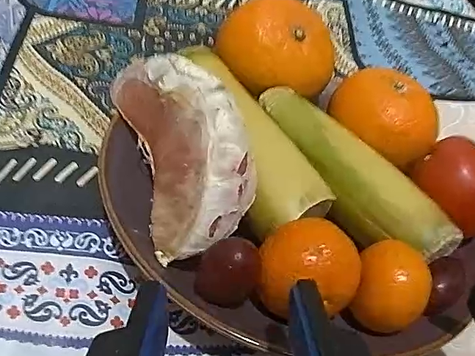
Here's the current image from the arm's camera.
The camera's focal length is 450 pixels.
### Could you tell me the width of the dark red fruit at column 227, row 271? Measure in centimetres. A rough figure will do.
2cm.

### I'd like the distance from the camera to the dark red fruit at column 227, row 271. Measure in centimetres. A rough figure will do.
15cm.

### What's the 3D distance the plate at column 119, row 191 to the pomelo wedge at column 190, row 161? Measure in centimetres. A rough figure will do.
3cm.

